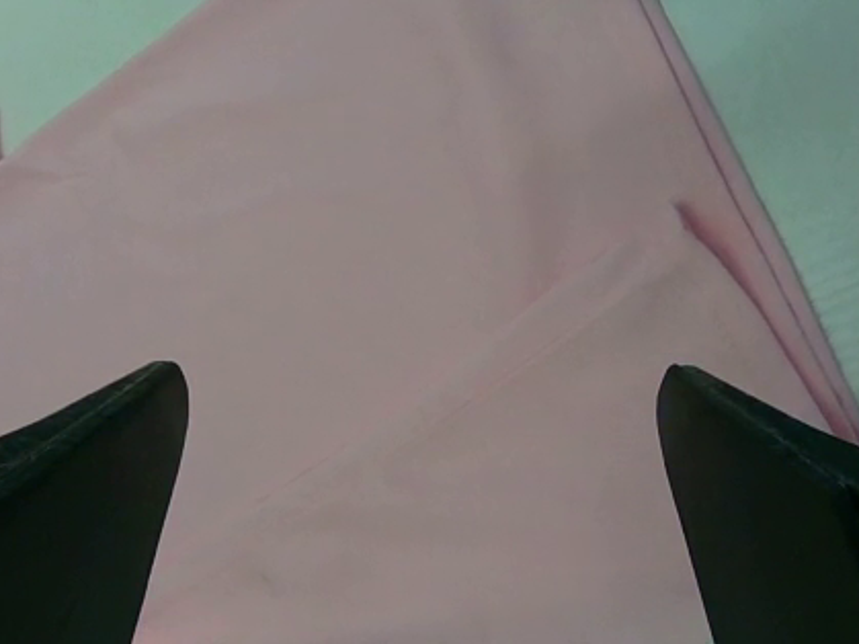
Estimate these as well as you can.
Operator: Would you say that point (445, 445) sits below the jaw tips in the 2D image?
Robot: yes
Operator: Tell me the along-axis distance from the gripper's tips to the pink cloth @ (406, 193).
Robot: 15.7 cm
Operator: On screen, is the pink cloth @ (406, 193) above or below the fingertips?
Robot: above
